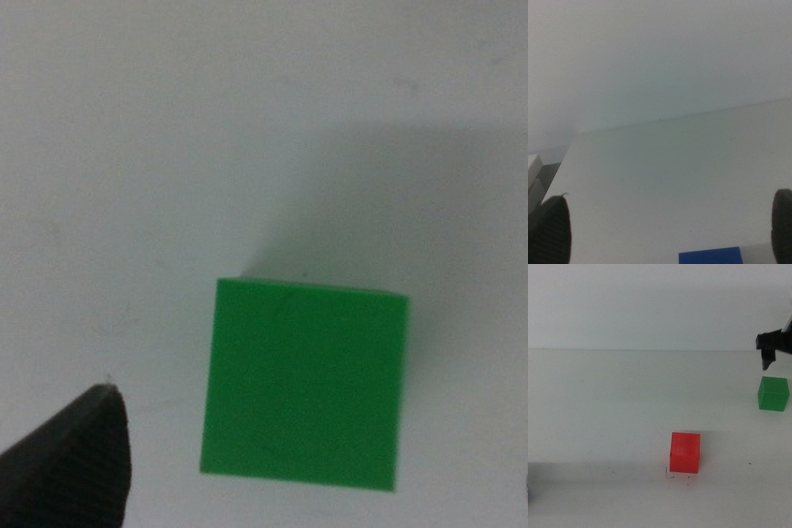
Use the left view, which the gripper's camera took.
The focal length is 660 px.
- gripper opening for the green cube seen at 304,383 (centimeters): 4.9
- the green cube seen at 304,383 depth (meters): 0.165
